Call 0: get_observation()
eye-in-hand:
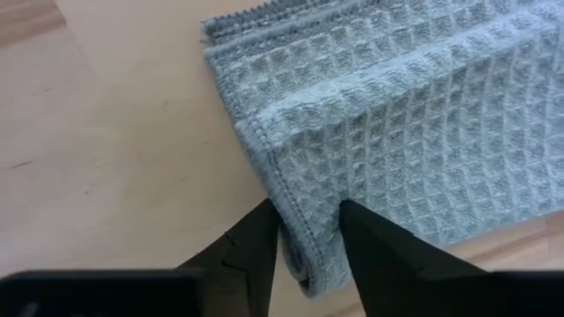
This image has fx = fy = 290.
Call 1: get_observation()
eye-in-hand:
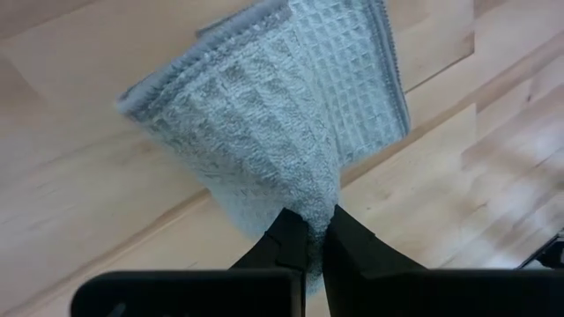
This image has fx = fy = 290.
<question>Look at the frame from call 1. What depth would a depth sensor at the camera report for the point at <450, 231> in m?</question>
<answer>0.308m</answer>
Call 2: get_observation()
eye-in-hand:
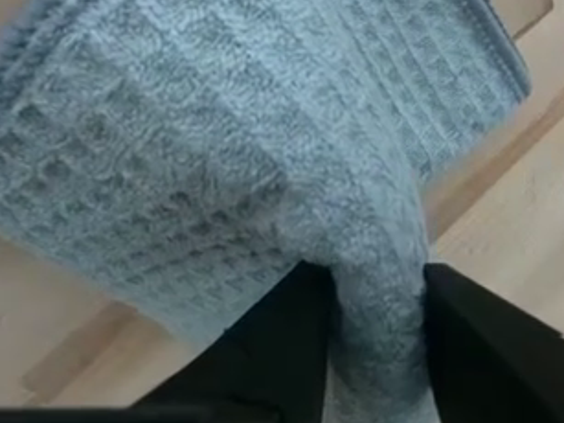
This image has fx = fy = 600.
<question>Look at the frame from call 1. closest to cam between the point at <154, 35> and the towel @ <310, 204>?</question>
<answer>the towel @ <310, 204></answer>
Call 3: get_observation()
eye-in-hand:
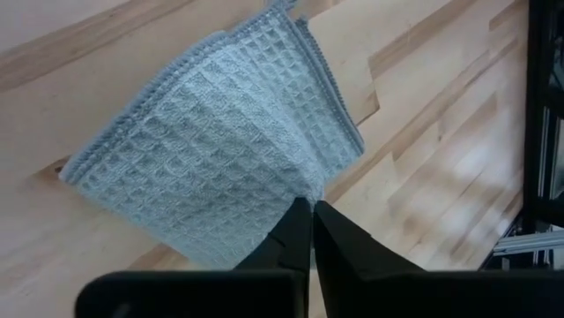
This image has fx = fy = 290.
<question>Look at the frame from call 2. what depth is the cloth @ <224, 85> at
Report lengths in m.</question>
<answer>0.109m</answer>
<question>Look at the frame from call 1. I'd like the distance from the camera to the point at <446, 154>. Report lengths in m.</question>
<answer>0.257m</answer>
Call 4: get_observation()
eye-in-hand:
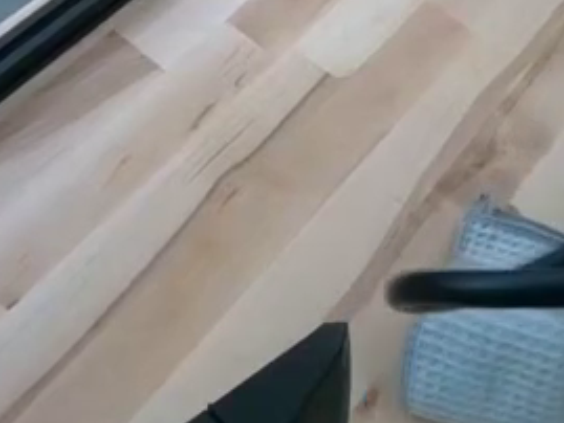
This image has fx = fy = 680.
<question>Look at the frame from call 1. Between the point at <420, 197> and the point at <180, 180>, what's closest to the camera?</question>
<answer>the point at <180, 180></answer>
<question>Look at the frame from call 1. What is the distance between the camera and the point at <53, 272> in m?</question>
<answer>0.154m</answer>
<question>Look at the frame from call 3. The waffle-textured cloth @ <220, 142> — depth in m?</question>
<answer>0.113m</answer>
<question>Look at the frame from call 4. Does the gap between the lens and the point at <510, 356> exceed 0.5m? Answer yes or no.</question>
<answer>no</answer>
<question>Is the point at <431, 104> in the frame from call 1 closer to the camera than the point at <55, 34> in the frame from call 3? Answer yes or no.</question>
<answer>no</answer>
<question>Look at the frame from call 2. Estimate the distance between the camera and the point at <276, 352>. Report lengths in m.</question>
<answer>0.072m</answer>
